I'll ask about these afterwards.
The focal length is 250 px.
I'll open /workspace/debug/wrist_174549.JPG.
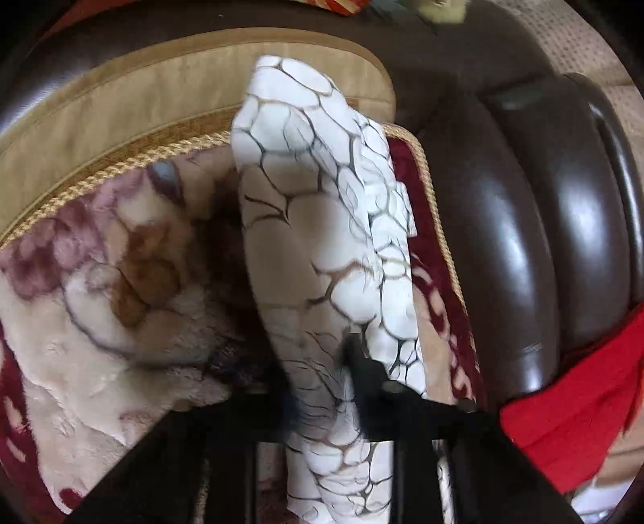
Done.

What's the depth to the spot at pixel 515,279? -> 309 millimeters
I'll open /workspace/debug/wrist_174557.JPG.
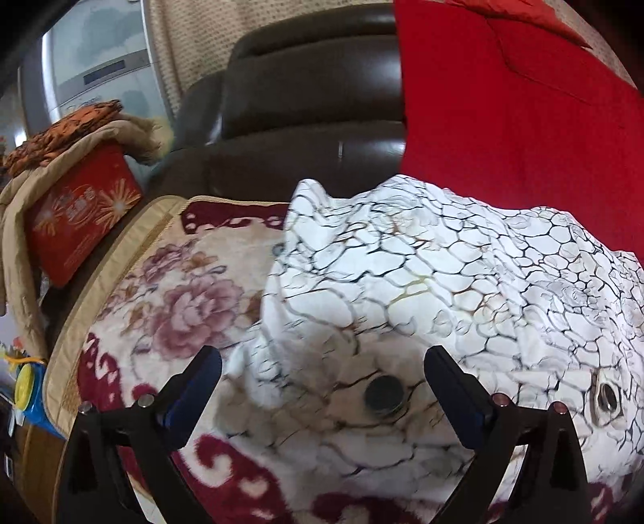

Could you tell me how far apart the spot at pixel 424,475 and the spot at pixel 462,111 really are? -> 425 millimeters
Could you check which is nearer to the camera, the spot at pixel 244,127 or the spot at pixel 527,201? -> the spot at pixel 527,201
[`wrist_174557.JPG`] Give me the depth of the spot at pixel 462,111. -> 264 millimeters
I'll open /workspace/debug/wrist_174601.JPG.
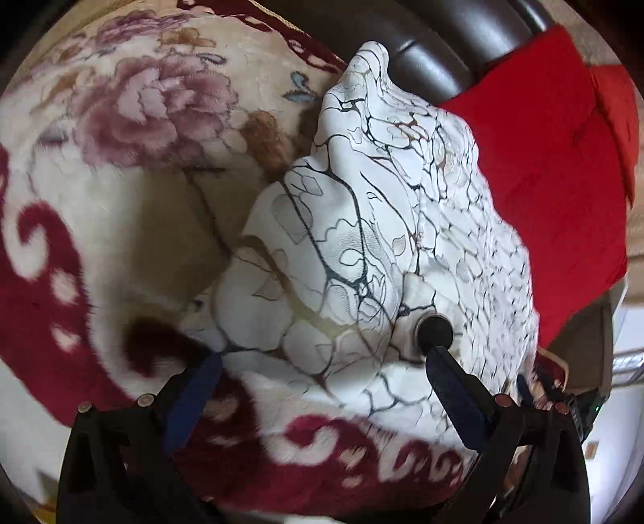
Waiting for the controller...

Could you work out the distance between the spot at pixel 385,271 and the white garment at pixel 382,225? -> 25 millimeters
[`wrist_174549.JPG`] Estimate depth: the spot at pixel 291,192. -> 98 millimeters
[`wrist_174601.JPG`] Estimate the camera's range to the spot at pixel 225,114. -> 146 millimeters
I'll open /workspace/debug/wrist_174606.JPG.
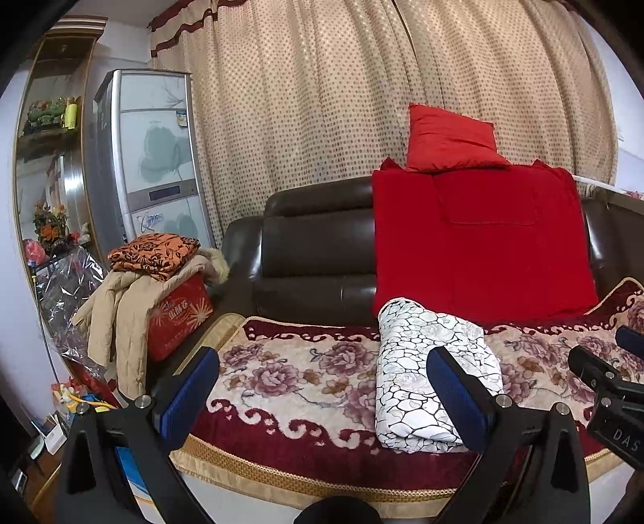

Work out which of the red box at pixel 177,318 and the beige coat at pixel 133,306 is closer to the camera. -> the beige coat
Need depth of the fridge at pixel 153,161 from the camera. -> 826 millimeters
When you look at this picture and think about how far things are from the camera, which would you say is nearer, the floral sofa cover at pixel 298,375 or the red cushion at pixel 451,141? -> the floral sofa cover
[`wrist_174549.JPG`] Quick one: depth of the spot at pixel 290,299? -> 98 millimeters
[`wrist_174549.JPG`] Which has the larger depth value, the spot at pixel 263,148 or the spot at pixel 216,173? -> the spot at pixel 216,173
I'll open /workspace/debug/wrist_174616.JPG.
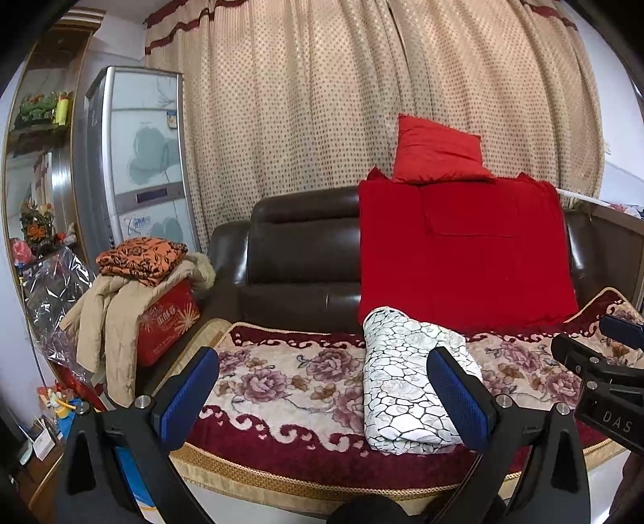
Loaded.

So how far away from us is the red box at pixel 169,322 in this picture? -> 630 millimeters
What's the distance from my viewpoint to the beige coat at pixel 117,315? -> 454 millimeters
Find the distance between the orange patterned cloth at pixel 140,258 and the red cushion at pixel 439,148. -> 1087 millimeters
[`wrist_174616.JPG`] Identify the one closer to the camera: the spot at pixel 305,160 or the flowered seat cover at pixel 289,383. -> the flowered seat cover at pixel 289,383
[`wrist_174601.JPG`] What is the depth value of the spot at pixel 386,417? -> 124 millimeters
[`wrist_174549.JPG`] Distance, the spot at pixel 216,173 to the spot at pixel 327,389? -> 139 millimeters
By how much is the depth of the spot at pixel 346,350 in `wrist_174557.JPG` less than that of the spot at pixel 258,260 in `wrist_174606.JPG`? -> 845 millimeters
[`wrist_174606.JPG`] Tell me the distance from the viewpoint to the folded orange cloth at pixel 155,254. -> 574 millimeters
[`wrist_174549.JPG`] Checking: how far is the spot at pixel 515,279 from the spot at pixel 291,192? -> 390 millimeters
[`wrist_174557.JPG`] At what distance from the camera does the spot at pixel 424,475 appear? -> 98 millimeters
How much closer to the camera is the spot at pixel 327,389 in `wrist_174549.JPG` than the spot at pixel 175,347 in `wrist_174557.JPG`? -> 120 millimeters
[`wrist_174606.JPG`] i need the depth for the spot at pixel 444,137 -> 744 millimeters
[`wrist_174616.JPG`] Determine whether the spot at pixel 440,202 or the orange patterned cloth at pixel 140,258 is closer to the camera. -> the orange patterned cloth at pixel 140,258
